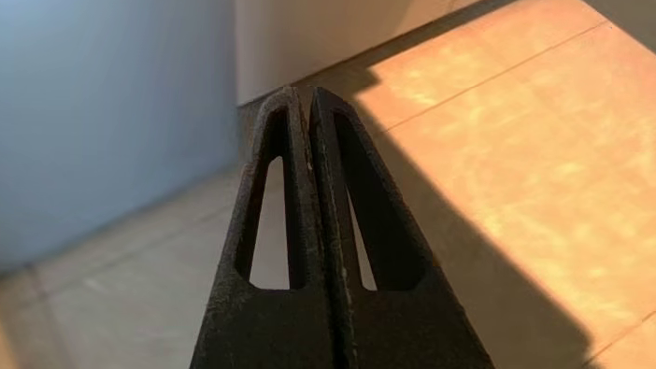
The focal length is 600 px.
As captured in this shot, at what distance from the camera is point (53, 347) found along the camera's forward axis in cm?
109.9

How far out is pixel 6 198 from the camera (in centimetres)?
97.0

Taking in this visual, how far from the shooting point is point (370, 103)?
1.493 metres

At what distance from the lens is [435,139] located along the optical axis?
146.1 cm

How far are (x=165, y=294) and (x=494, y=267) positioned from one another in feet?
2.184

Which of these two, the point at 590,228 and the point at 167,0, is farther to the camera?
the point at 590,228

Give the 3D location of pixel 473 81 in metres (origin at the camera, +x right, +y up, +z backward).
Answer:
(0.360, 0.262, -1.571)

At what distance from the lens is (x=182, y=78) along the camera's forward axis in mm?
1011

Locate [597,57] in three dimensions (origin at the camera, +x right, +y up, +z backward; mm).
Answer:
(700, 337, -1661)

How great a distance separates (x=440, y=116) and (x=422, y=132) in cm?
6.9

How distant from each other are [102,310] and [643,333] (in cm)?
104.2

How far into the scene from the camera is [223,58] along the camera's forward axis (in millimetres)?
1035

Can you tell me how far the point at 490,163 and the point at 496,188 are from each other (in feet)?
0.210

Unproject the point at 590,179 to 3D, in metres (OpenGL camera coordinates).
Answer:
(0.583, 0.015, -1.455)

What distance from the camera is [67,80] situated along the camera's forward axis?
0.855 metres

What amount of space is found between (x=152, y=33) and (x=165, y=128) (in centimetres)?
24.1

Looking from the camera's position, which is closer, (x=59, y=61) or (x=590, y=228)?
(x=59, y=61)

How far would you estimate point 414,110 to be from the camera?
1.498 meters

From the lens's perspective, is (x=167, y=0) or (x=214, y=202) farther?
(x=214, y=202)

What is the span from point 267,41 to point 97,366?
0.692 m

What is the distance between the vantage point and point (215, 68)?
103.9 centimetres
